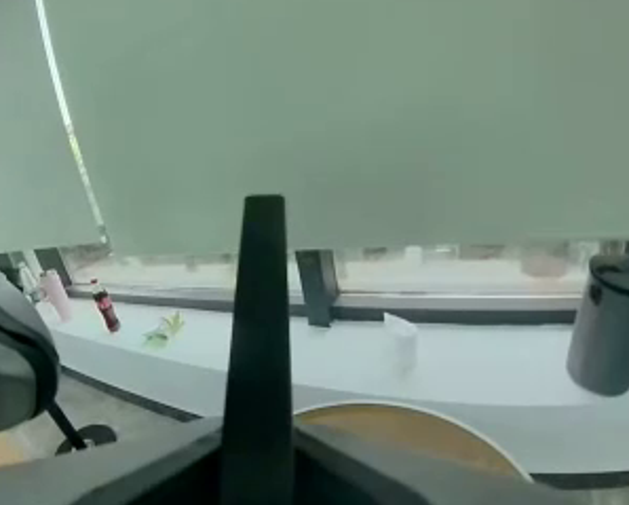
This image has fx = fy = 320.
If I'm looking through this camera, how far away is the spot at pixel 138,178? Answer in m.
Somewhere near 0.968 m.
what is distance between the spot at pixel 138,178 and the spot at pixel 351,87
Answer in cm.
Approximately 75.1 cm.
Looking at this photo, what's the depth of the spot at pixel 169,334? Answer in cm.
Roughly 111.5 cm from the viewpoint.
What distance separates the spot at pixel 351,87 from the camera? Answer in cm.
About 69.2 cm from the camera.
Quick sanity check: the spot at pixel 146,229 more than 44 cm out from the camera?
yes
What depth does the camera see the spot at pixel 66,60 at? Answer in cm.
The camera is 85.2 cm from the spot at pixel 66,60.
